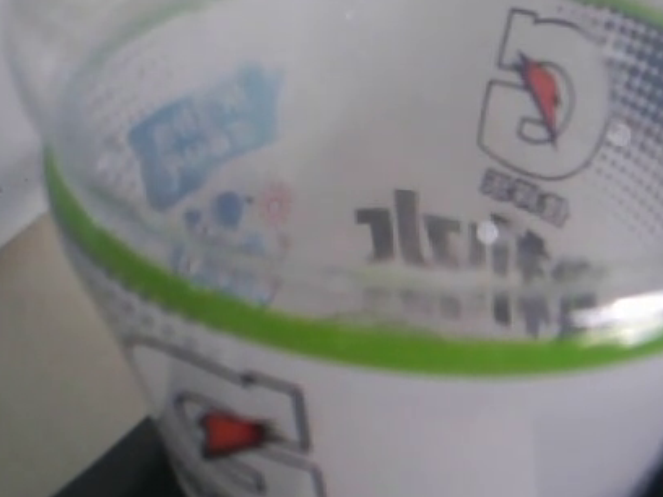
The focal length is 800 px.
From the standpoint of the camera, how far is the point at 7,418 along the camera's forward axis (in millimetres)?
192

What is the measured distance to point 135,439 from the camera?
10.4 cm

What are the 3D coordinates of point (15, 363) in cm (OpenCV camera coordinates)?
(-7.6, 2.8, 20.2)

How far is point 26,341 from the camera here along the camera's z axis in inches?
8.15

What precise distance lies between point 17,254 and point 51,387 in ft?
0.14

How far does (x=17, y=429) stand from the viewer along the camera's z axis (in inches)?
7.52

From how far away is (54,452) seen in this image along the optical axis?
0.625ft

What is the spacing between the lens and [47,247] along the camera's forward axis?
0.753 feet

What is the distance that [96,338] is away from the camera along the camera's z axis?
216 millimetres

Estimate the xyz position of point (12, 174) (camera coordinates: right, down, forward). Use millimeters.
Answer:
(-91, -21, 238)

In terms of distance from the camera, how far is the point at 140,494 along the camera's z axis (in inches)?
3.61

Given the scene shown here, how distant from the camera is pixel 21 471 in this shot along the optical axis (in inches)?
7.27

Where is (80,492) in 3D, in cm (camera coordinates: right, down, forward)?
(-2.7, 2.7, 9.1)
